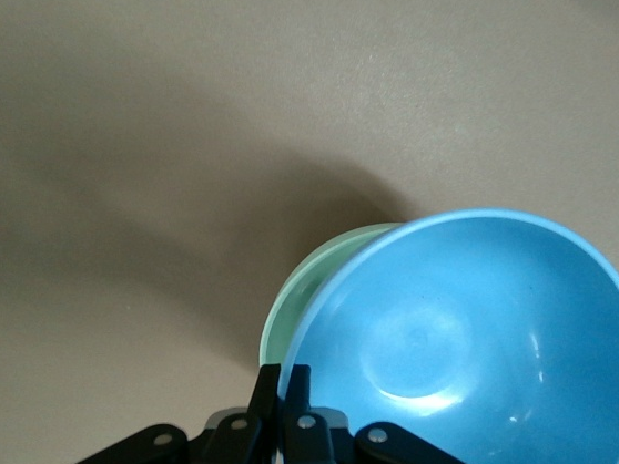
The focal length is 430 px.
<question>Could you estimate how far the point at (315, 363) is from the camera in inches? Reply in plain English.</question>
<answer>As far as I can tell, the point at (315, 363) is 6.7 in from the camera.</answer>
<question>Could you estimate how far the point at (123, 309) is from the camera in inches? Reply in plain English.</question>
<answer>As far as I can tell, the point at (123, 309) is 9.9 in from the camera.</answer>
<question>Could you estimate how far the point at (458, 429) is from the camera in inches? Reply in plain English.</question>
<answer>As far as I can tell, the point at (458, 429) is 7.1 in from the camera.</answer>
